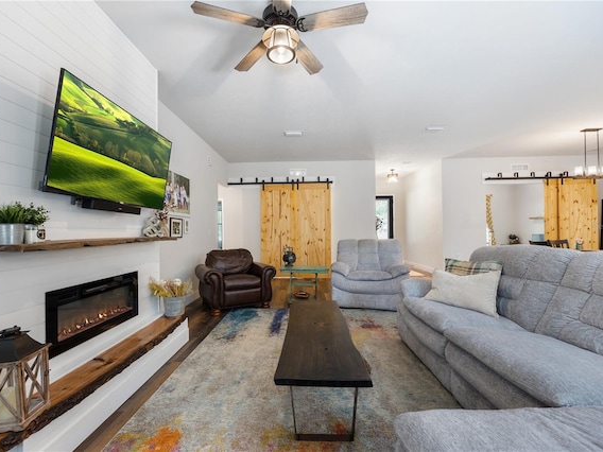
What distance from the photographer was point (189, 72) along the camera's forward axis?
9.04ft

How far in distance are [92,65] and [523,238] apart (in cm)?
965

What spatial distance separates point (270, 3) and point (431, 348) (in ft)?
9.13

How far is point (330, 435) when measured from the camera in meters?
1.59

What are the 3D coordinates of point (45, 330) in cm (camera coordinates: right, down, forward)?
(-145, 59, 153)

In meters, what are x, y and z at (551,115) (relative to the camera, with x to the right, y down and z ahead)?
(3.47, -1.55, 4.09)

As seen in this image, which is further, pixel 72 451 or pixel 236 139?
pixel 236 139

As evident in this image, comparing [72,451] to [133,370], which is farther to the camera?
[133,370]

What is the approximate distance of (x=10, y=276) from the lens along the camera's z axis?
52.9 inches

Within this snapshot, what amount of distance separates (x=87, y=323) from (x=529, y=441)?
2.37 meters

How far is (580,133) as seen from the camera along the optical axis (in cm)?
495

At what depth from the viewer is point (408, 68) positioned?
2807 mm

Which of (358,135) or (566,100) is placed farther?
(358,135)

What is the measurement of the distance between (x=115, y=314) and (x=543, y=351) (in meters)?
2.74

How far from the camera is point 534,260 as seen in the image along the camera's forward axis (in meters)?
2.26

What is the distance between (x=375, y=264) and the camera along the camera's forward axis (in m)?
4.50

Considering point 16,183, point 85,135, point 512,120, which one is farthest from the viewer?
point 512,120

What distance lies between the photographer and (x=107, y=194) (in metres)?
1.91

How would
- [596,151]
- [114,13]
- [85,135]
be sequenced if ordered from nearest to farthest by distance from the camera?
[85,135], [114,13], [596,151]

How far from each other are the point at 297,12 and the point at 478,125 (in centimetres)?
362

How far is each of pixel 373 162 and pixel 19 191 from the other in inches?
246

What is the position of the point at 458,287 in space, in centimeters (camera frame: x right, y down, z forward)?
(133, 52, 247)

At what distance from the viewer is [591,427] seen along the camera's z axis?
3.36 ft
